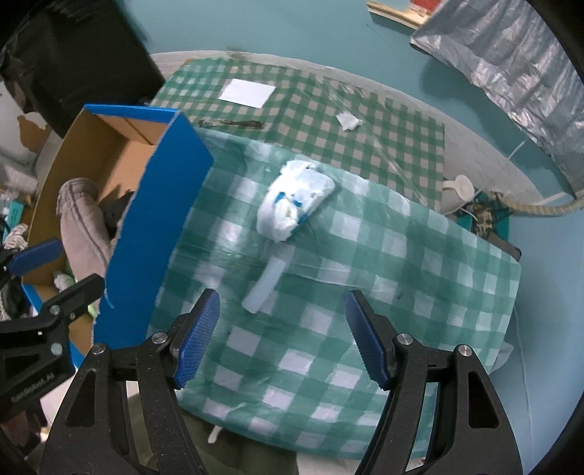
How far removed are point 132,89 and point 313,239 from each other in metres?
1.211

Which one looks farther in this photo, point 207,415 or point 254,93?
point 254,93

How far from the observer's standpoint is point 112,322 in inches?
6.69

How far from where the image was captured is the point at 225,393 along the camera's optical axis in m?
0.235

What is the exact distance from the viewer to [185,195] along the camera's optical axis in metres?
0.249

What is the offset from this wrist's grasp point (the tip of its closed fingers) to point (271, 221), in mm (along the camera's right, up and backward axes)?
(-13, 52, -99)

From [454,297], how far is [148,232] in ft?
1.283

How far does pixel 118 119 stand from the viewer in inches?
8.84

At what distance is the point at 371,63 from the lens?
54.2 centimetres

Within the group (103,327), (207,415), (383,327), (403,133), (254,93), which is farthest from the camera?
(254,93)

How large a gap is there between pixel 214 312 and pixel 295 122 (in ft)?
2.208

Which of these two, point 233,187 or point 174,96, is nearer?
point 233,187

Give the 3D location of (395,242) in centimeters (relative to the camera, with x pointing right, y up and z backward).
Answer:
(14.1, -0.8, -25.8)

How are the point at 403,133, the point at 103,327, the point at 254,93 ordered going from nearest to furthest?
the point at 103,327, the point at 403,133, the point at 254,93

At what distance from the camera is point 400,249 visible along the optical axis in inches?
10.08

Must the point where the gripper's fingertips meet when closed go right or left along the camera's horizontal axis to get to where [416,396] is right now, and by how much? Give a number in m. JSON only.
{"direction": "right", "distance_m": 0.039}

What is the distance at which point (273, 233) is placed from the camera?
0.230m

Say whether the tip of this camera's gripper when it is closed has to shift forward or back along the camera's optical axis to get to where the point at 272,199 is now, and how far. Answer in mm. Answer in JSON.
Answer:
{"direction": "forward", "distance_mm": 111}

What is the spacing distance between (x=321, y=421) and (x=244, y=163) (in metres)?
0.362

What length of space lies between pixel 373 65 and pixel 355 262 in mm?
705

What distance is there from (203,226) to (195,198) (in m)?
0.040

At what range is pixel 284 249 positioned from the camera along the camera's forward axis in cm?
26.3

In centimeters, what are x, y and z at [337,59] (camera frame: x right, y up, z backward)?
(19.1, 61.3, -58.6)

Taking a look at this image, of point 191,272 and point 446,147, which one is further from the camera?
point 446,147

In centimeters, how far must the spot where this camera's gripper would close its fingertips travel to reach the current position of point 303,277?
13.0

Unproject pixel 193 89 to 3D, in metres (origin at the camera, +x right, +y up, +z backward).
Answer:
(-0.362, 0.596, -0.724)

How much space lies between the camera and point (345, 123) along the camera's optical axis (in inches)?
25.05
